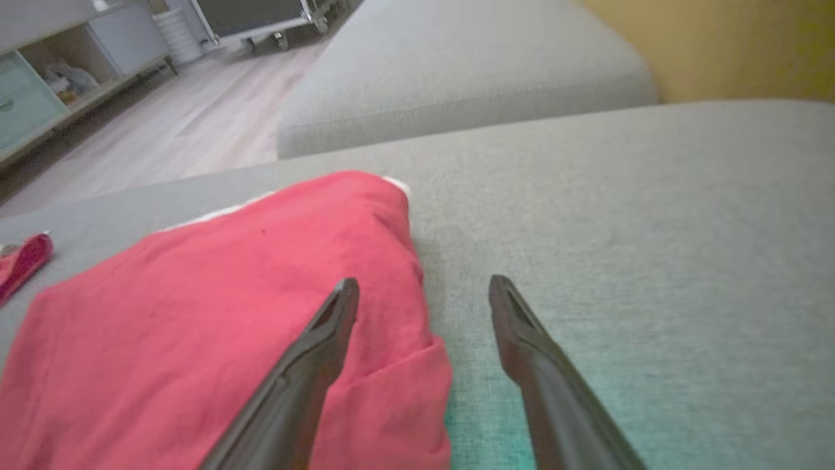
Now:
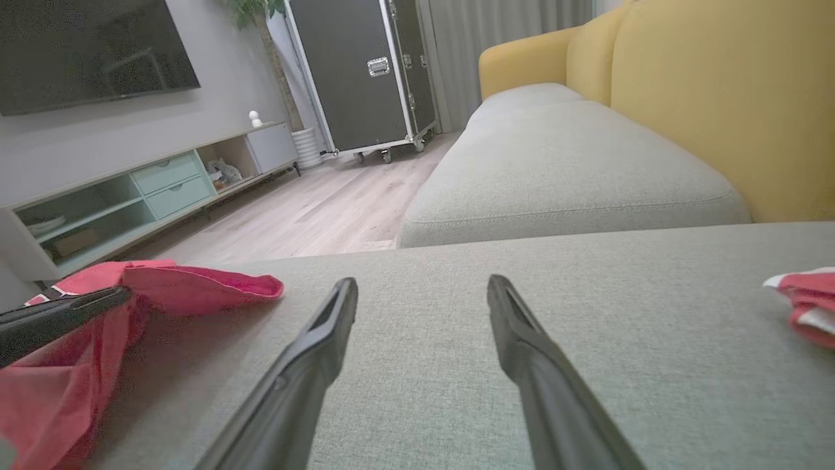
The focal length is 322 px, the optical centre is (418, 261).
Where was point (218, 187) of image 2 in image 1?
[67, 99]
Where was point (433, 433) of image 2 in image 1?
hidden
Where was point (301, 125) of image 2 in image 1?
[165, 5]
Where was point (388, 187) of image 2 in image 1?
[287, 82]
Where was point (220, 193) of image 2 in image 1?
[72, 108]
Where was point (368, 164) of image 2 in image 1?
[261, 53]
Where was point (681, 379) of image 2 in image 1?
[549, 325]
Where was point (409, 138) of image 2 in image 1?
[307, 16]
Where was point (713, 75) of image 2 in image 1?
out of view
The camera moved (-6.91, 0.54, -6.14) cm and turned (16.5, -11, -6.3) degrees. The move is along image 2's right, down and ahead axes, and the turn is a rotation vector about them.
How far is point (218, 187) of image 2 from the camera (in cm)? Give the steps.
In image 1: (67, 99)
Lens distortion: too large to triangulate
Depth: about 229.4 cm
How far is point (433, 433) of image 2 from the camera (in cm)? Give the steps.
In image 1: hidden, so can't triangulate
Depth: about 17.3 cm
